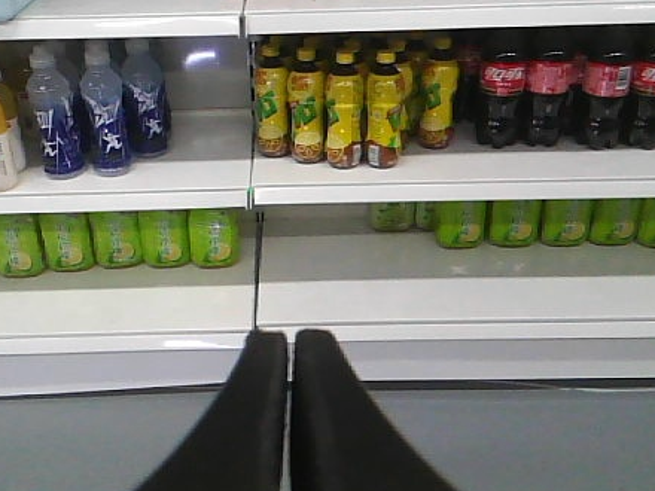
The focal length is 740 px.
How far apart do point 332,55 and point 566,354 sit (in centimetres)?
69.6

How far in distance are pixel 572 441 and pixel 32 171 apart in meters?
1.063

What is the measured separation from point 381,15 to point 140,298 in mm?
698

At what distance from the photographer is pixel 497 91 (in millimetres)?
1315

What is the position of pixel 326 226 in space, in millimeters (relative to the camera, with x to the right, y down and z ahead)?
(-3, -41, 1612)

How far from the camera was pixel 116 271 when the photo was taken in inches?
58.09

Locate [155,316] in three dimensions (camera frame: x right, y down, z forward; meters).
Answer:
(-0.319, 0.131, 1.357)

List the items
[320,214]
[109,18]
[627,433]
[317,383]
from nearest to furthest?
[317,383] → [109,18] → [627,433] → [320,214]

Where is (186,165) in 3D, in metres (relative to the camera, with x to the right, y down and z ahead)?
(-0.258, -0.146, 1.327)

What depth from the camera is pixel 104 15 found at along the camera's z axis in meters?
1.089

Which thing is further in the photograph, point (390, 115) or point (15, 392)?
point (15, 392)

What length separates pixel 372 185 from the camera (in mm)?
1250

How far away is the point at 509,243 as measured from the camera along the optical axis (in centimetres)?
153.7

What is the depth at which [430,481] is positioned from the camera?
0.257ft

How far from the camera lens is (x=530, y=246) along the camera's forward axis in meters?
1.555

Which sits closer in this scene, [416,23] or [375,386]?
[416,23]

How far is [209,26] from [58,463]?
2.544 feet

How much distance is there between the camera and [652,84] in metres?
1.295

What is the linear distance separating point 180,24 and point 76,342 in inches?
23.61

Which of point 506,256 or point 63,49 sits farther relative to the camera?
point 506,256

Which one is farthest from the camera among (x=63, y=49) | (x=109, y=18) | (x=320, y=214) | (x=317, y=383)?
(x=320, y=214)

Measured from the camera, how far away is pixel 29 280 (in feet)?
4.746
